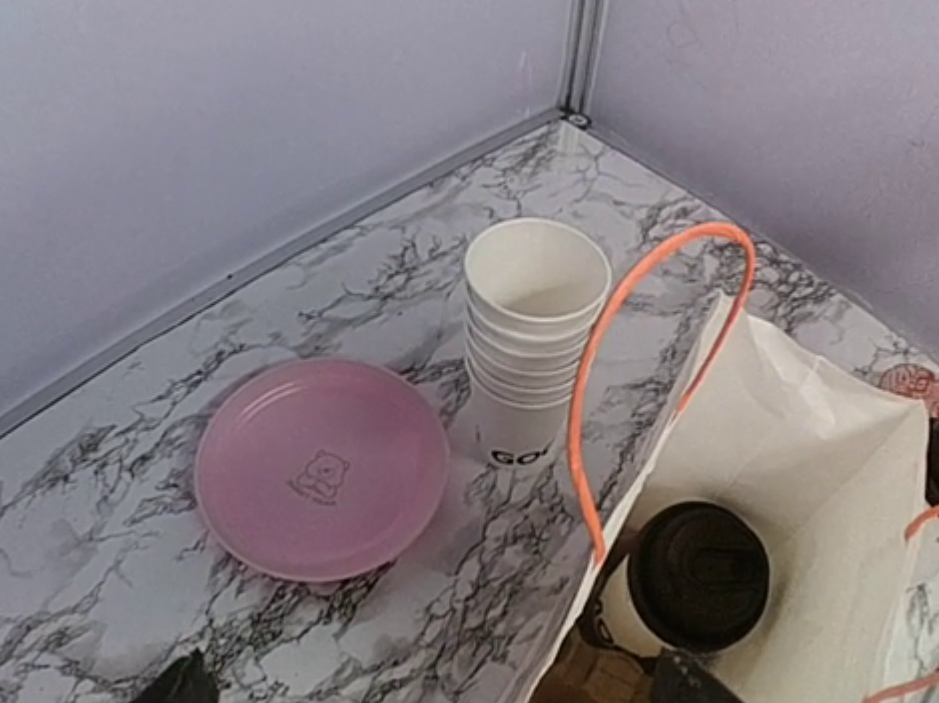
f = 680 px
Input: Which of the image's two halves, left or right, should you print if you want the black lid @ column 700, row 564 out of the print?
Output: left
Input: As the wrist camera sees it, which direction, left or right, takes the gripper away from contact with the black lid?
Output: left
